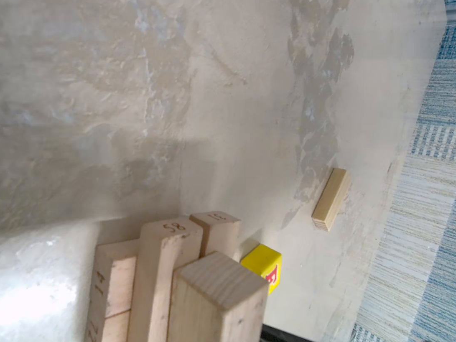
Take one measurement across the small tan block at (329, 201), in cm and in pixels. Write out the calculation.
Actual span ≈ 6.5 cm
Edges: (318, 228), (344, 169)
Span in pixels = √((344 - 318)² + (228 - 169)²) = 64 px
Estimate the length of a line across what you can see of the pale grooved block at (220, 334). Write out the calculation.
Actual span ≈ 3.9 cm
Edges: (169, 325), (258, 341)
Span in pixels = √((258 - 169)² + (341 - 325)²) = 90 px
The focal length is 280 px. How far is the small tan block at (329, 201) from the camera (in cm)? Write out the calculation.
Distance = focal length · actual span / span in pixels = 280 · 6.5 / 64 = 28.4 cm
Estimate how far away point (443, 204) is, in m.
0.618
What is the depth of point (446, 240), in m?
0.618
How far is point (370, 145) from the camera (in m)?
0.392
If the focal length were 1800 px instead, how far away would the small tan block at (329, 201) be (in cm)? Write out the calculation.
Distance = focal length · actual span / span in pixels = 1800 · 6.5 / 64 = 182.8 cm
